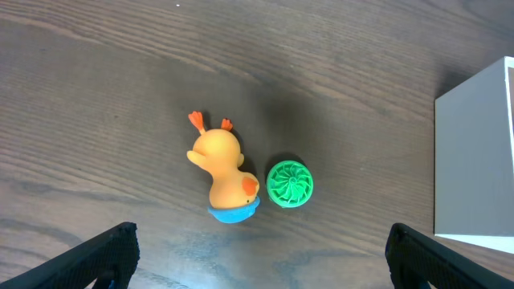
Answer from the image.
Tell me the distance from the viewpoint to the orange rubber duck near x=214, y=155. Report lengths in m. That's 0.268 m.
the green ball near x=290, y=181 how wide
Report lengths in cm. roughly 5.1 cm
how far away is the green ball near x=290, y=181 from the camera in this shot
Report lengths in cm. That's 28.2 cm.
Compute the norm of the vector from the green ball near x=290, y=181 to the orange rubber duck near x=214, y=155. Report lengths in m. Straight line: 0.086 m.
